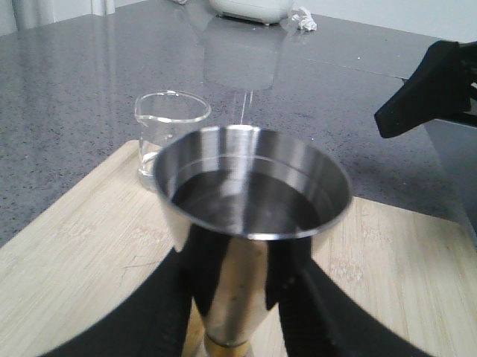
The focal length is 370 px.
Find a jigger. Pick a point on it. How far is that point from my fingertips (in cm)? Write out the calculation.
Where the fingertips would meet: pixel (237, 267), depth ~ 11.6 cm
Jigger: pixel (250, 195), depth ~ 11.6 cm
Ahead = object depth - fingertip depth = 11.6 - 11.6 = 0.0 cm
Right of the fingertips ~ 0.4 cm
Down from the fingertips ~ -2.3 cm
Total distance = sqrt(ahead**2 + right**2 + down**2) = sqrt(0.0**2 + 0.4**2 + (-2.3)**2) = 2.3 cm
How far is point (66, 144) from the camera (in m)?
0.32
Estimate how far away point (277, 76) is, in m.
0.58
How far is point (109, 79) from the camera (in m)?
0.46
